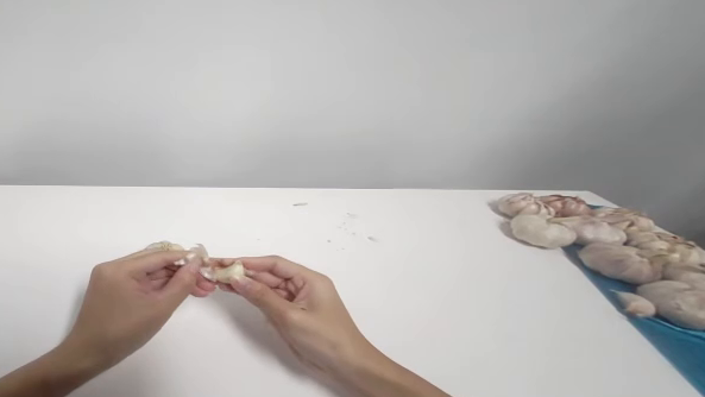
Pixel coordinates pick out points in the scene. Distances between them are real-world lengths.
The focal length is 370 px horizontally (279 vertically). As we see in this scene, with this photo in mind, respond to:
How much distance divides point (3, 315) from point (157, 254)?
166 mm

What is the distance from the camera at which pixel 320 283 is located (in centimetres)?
29.9

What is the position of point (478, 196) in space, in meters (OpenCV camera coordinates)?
(0.164, -0.007, 0.667)

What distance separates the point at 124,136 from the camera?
0.520 meters

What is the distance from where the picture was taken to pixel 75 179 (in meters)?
0.459

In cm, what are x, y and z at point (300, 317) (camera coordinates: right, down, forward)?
(-3.6, 10.7, 27.0)

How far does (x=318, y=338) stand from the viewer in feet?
0.875

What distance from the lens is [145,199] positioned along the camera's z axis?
1.395ft

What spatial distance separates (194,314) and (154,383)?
7.8 centimetres

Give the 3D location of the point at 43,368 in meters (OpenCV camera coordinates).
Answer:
(-0.178, 0.141, 0.186)

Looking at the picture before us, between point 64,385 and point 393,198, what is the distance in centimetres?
48.9

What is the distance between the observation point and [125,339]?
21.6cm

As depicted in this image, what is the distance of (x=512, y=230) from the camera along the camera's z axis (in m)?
0.594

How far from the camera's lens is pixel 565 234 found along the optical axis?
22.59 inches

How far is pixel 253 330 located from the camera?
329mm
